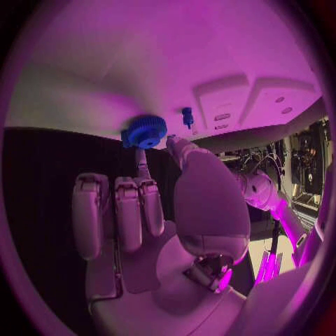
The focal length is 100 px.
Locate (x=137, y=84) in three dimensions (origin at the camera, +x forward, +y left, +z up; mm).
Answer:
(65, 23, 56)

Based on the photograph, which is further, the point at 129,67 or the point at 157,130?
the point at 157,130

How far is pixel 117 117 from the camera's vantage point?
4.08 inches

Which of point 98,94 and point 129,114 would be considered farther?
point 129,114

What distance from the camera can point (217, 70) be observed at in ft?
0.17

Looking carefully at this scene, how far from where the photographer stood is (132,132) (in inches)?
4.54

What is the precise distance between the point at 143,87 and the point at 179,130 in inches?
4.39

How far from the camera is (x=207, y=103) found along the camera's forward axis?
0.277 feet

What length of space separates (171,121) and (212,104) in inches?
2.53

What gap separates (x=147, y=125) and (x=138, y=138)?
2.3cm

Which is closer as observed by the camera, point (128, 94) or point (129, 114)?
point (128, 94)

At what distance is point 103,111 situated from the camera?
86 mm

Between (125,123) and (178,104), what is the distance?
2.99 inches

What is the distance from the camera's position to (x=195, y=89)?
7.6 centimetres

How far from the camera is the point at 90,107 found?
0.235ft

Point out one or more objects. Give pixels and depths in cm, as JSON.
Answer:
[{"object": "blue gear", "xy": [146, 131], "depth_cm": 11.9}]

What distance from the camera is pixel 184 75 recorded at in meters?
0.06

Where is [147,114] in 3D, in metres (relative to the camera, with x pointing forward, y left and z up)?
(0.110, 0.022, 0.055)
